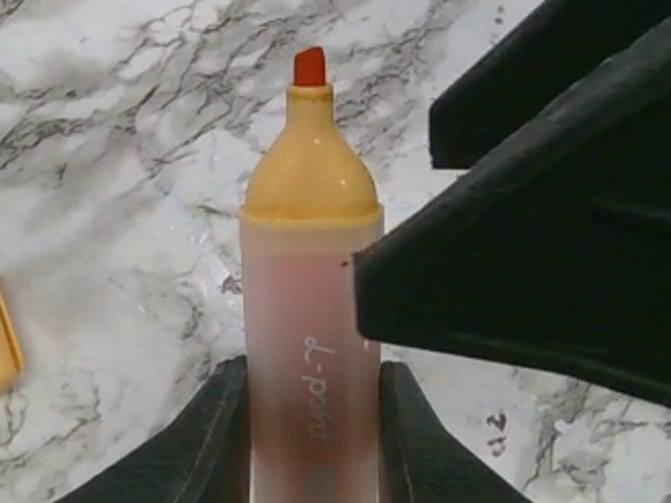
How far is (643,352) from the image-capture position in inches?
3.80

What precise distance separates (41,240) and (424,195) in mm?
174

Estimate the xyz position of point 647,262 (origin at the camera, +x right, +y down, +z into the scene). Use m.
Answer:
(0.036, 0.001, 0.090)

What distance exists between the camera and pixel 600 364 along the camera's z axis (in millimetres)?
99

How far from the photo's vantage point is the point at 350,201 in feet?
0.412

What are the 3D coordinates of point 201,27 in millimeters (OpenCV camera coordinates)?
(-62, -104, 379)

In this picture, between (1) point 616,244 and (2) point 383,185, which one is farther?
(2) point 383,185

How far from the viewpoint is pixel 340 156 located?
0.126 meters

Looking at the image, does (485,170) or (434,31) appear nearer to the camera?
(485,170)

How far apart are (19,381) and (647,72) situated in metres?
0.289

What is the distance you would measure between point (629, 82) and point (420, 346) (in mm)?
43

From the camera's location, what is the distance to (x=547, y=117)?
0.296ft

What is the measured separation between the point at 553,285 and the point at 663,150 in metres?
0.021

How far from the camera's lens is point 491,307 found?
0.327 ft

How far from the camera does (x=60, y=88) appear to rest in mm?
352

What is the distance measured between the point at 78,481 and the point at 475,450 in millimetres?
171

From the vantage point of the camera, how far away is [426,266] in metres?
0.100

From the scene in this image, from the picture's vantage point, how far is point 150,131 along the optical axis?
0.358 metres

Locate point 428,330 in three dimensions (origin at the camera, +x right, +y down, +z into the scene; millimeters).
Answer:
(12, 10, 105)

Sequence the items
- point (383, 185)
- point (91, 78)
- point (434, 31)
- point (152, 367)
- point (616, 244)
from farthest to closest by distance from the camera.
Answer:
point (434, 31), point (383, 185), point (91, 78), point (152, 367), point (616, 244)

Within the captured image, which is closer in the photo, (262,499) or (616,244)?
(616,244)

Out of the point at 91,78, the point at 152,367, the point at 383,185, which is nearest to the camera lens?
the point at 152,367

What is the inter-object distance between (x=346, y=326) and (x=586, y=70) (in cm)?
6.3
